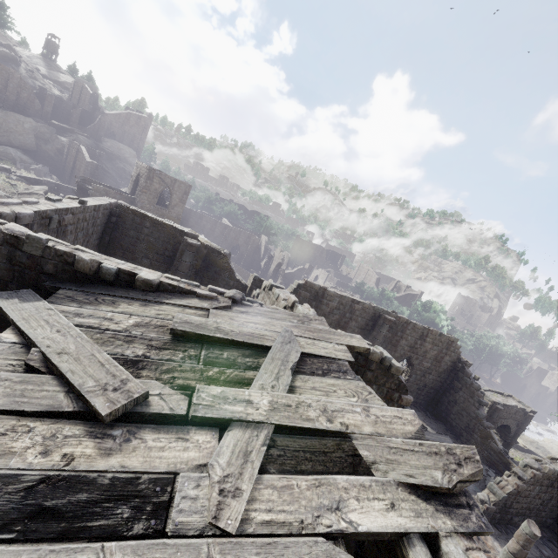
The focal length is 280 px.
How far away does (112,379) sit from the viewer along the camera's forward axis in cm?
432

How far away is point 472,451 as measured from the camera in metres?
4.45

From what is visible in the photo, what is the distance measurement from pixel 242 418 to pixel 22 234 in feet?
21.8

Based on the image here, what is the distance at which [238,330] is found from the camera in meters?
6.66

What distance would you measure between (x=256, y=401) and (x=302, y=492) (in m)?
1.46

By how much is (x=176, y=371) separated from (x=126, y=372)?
913 mm

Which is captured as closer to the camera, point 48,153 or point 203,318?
point 203,318

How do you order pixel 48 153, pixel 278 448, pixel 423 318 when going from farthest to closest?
pixel 423 318 → pixel 48 153 → pixel 278 448

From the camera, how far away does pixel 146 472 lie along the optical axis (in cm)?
354

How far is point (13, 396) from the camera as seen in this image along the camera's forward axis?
154 inches

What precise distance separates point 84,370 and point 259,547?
3.49 m

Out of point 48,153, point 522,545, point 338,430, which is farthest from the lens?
point 48,153

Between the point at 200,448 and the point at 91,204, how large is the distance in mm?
12405

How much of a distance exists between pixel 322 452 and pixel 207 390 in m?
2.13

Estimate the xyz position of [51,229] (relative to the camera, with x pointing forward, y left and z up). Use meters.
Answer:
(9.76, 7.97, 1.72)

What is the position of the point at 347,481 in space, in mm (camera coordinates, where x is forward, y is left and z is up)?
(4020, -986, -2920)

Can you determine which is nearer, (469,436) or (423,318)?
(469,436)

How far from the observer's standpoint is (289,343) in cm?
670

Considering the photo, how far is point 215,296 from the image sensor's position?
7.84 metres

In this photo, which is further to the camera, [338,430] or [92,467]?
[338,430]

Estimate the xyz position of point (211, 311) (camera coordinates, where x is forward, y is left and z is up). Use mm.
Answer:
(7258, 1758, -851)

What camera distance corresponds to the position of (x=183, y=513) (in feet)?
10.6

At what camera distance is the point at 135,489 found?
11.0 feet
